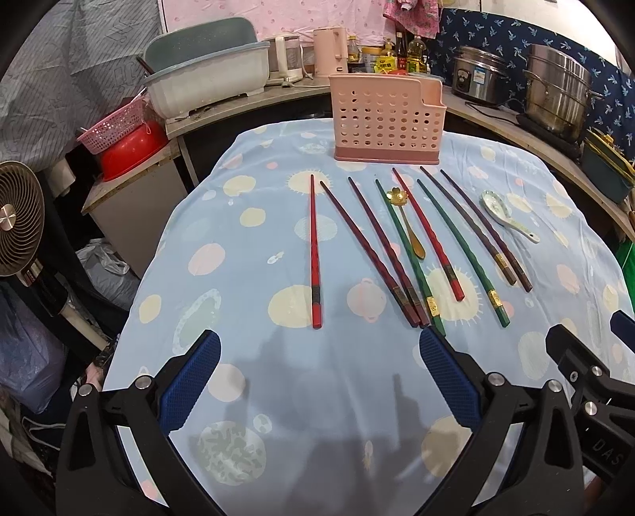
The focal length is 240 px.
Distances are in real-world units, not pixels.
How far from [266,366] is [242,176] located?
307 millimetres

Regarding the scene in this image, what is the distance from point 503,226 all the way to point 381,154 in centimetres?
22.4

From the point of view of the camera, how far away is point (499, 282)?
207mm

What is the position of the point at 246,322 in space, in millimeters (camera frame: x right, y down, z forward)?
(-63, 56, 202)

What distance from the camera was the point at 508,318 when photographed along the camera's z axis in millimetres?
173

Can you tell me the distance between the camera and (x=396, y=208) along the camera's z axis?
11.58 inches

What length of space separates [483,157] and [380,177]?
0.246 meters

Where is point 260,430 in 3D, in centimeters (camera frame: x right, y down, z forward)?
(-4.1, 12.2, 13.8)

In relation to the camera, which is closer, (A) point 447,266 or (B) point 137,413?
(B) point 137,413

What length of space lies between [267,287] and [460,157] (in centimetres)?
42.2

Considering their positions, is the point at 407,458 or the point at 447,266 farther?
the point at 447,266

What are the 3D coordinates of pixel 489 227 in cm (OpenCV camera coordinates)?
(21.9, -3.9, 25.5)

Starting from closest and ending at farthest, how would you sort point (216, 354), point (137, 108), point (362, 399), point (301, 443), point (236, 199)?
point (216, 354), point (301, 443), point (362, 399), point (236, 199), point (137, 108)

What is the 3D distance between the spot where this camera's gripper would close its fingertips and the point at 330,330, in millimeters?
69

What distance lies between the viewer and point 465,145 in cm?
38.7

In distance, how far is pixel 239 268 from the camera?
9.59 inches

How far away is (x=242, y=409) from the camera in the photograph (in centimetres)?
14.9

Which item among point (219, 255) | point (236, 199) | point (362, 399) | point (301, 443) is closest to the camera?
point (301, 443)

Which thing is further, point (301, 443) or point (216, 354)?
point (301, 443)

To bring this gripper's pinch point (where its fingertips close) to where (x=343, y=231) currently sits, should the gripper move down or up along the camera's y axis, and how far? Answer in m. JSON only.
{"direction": "up", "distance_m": 0.065}

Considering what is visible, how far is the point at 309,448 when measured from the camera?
0.130 m

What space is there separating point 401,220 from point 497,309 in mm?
152

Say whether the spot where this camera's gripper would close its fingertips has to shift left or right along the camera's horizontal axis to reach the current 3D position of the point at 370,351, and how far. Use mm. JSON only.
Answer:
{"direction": "right", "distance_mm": 41}

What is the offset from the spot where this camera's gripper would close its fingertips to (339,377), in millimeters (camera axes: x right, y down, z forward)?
(16, 54, 36)

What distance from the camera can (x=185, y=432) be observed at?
131 mm

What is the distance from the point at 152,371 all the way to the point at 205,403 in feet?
0.211

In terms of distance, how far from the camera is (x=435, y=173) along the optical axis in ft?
1.138
